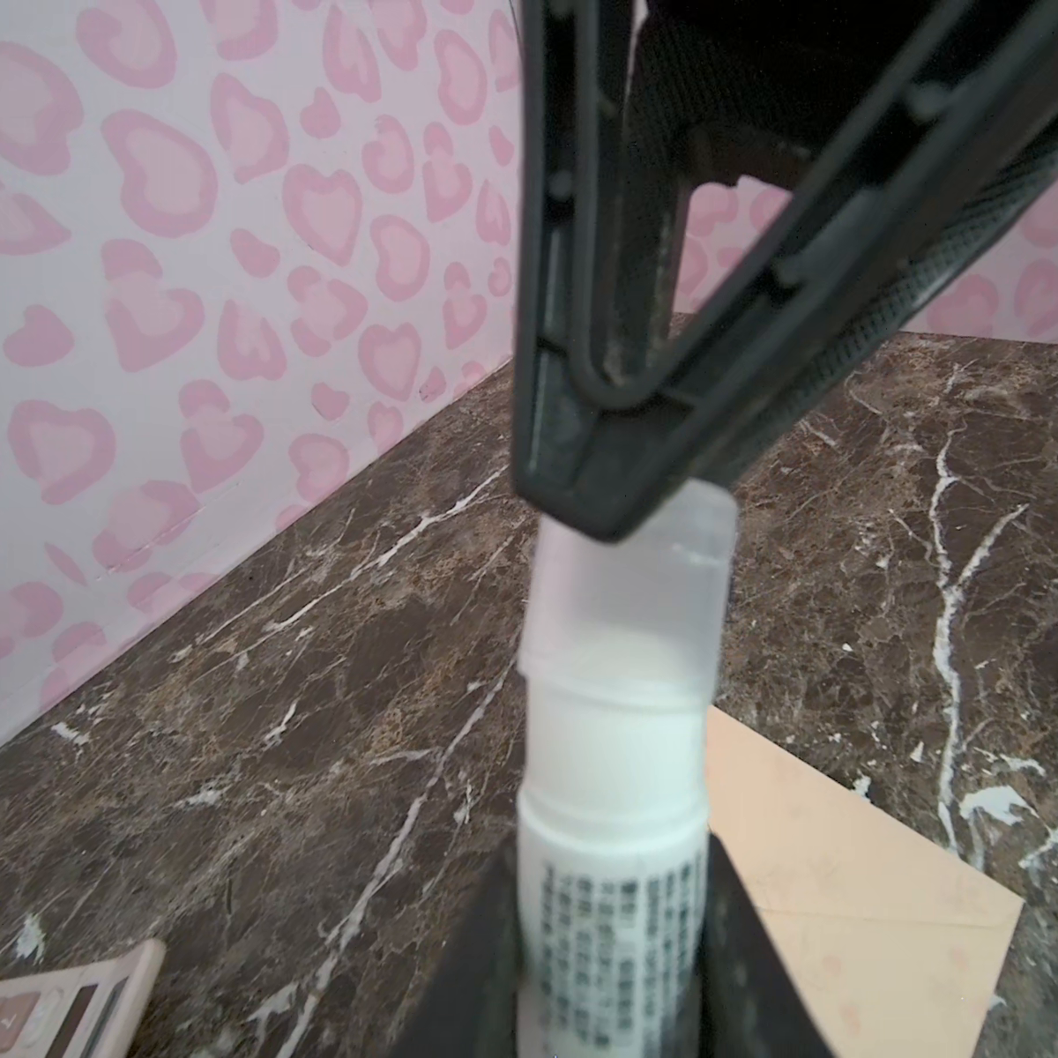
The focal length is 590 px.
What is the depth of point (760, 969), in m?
0.063
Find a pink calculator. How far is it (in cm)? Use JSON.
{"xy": [68, 1011], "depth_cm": 23.5}
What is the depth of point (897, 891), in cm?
23.0
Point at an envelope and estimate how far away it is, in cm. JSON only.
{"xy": [890, 923], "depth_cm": 22.4}
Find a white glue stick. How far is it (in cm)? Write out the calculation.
Location: (614, 714)
Endpoints: (525, 763), (704, 777)
Apparent size = sqrt((704 - 525)**2 + (777 - 763)**2) = 180 px
True size ~ 2.1 cm
Distance = focal length * true size / apparent size = 590 * 2.1 / 180 = 6.9 cm
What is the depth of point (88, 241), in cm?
39.7
